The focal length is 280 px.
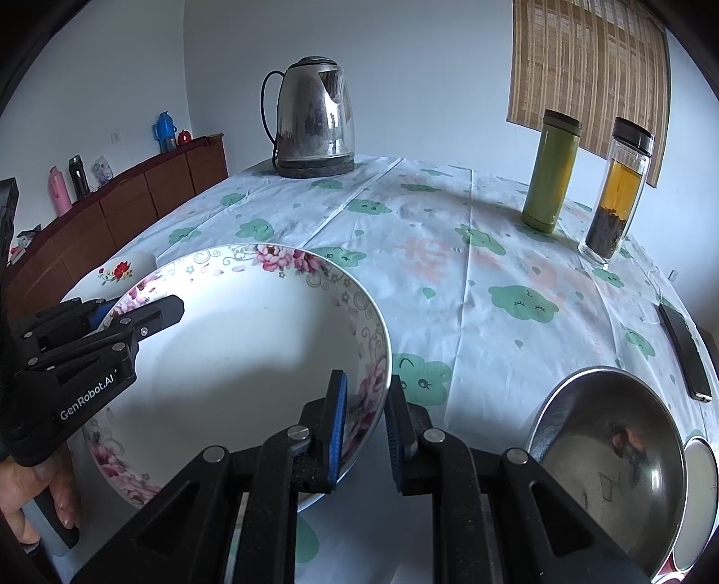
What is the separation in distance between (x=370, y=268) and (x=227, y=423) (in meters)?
0.175

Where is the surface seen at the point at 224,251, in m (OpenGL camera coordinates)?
(-0.097, 0.041, -0.174)

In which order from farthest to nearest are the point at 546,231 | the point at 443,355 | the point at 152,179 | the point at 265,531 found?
the point at 152,179 → the point at 546,231 → the point at 443,355 → the point at 265,531

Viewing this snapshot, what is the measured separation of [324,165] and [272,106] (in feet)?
5.513

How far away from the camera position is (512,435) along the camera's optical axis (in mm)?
135

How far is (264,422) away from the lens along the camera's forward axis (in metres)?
0.132

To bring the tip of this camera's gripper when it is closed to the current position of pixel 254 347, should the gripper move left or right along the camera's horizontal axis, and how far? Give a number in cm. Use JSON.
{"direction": "left", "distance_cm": 6.8}

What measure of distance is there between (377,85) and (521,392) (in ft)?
5.756

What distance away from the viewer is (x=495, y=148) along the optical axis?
1278 millimetres

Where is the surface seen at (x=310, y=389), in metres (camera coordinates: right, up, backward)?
(-0.028, -0.043, -0.143)

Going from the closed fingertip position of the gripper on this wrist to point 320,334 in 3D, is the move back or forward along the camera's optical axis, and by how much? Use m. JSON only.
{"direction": "forward", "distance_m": 0.033}

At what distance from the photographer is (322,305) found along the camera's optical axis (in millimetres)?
168

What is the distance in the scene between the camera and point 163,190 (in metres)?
1.450

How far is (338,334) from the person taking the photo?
6.14 inches

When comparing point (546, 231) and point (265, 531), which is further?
point (546, 231)

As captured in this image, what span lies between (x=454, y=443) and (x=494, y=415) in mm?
96

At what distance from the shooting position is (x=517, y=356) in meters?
0.178

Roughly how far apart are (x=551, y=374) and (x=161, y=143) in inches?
104.81

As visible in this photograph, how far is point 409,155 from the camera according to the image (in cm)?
150.1

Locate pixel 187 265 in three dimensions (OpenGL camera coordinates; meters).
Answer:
(-0.122, 0.030, -0.164)

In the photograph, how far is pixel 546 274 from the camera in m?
0.252

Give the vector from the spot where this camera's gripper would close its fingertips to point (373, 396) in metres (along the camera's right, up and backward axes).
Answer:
(0.004, 0.000, 0.017)

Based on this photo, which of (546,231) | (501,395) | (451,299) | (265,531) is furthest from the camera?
(546,231)

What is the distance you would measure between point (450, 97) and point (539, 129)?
0.560 meters

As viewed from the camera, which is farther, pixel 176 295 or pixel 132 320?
pixel 176 295

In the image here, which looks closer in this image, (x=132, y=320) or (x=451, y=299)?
(x=132, y=320)

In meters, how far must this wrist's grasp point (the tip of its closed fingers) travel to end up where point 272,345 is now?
0.067
